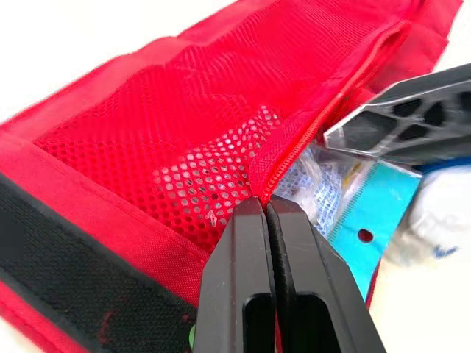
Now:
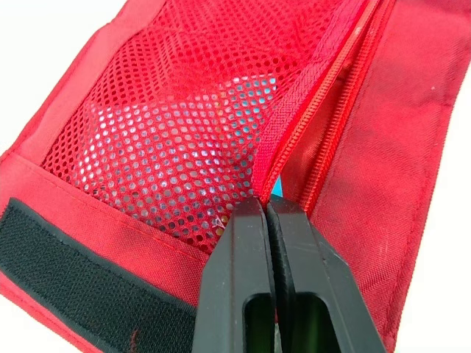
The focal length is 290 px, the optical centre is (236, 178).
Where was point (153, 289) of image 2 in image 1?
moved
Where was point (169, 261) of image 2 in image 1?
moved
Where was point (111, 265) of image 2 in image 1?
moved
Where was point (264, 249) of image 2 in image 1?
on the gripper
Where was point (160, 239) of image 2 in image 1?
moved
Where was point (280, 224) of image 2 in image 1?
on the gripper
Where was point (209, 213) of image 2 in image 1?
moved
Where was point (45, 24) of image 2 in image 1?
out of view
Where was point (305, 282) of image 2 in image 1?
on the gripper
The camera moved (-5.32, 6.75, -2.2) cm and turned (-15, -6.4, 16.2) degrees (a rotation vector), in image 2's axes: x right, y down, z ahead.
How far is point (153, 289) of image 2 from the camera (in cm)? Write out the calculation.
Same point in image 1: it moved, so can't triangulate
Estimated depth ≈ 9.7 cm
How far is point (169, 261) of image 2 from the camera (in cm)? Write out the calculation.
Same point in image 1: it moved, so can't triangulate
Estimated depth ≈ 9.9 cm
